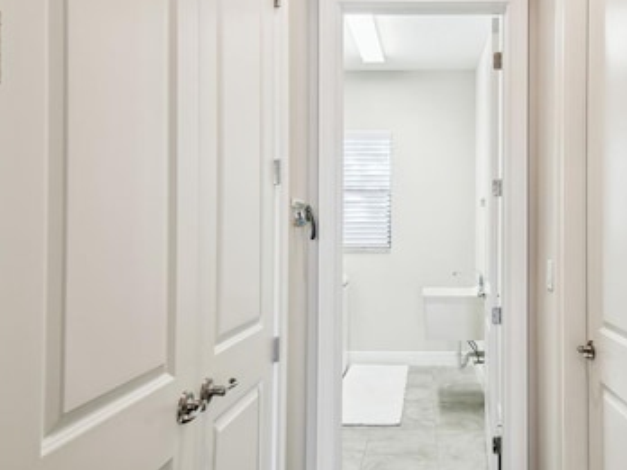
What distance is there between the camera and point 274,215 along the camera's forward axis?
1.94 meters

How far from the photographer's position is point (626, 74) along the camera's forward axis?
1.44 meters

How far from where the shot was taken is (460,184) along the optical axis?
5.14m

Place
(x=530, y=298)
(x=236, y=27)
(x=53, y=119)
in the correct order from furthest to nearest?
1. (x=530, y=298)
2. (x=236, y=27)
3. (x=53, y=119)

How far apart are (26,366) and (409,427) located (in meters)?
3.04

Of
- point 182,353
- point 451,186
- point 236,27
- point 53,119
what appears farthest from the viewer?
point 451,186

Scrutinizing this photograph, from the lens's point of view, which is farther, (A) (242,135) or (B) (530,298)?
(B) (530,298)

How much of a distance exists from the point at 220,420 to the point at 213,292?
0.33 meters

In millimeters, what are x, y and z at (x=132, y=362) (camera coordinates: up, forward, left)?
(-226, 1082, 309)

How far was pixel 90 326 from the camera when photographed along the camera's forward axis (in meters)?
0.96

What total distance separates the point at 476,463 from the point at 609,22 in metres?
2.24

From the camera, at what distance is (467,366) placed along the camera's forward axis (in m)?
4.91

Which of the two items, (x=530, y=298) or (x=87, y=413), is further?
(x=530, y=298)

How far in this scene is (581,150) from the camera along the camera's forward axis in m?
1.78

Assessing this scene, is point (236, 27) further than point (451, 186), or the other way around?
point (451, 186)

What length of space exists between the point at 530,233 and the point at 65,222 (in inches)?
72.8

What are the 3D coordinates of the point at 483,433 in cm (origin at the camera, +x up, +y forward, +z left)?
(-120, 331, -103)

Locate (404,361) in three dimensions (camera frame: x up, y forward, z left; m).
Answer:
(-1.17, 5.21, -0.85)

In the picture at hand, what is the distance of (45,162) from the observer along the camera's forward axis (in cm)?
85

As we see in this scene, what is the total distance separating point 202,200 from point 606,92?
1.22 meters

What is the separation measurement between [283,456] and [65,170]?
1.45 m

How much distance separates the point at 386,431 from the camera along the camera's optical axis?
136 inches

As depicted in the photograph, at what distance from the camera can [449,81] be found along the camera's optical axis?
203 inches
